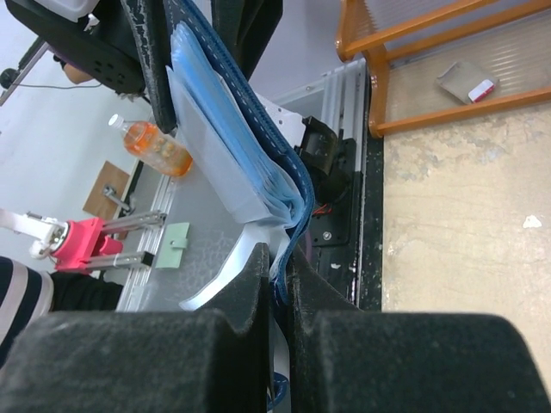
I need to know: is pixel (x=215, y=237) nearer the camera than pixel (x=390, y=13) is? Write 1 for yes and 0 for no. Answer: 0
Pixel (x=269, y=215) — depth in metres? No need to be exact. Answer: I'd estimate 0.13 m.
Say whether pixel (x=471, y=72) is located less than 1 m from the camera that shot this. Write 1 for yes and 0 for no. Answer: 1
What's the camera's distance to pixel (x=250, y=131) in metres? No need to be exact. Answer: Around 0.13 m.
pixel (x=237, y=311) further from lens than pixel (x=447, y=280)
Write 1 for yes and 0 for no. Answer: 0
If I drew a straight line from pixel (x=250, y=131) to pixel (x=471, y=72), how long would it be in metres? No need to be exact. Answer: ~0.52 m
